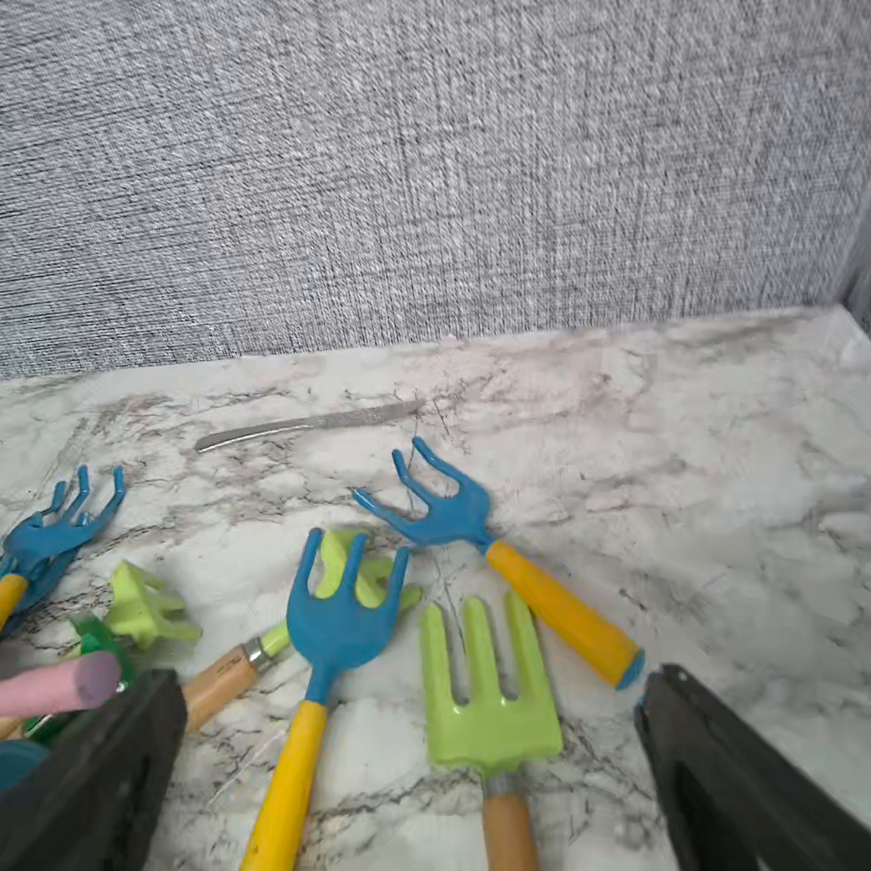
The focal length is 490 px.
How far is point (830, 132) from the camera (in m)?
0.393
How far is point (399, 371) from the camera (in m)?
0.506
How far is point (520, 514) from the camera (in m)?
0.362
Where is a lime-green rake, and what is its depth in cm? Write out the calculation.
Position in the image: (490, 733)
Edges: (429, 743), (559, 725)
Apparent span = √((559 - 429)² + (743 - 725)²) = 131 px
Actual span ≈ 7.0 cm
Distance from the camera = focal length · actual span / apparent span = 490 · 7.0 / 131 = 26.2 cm
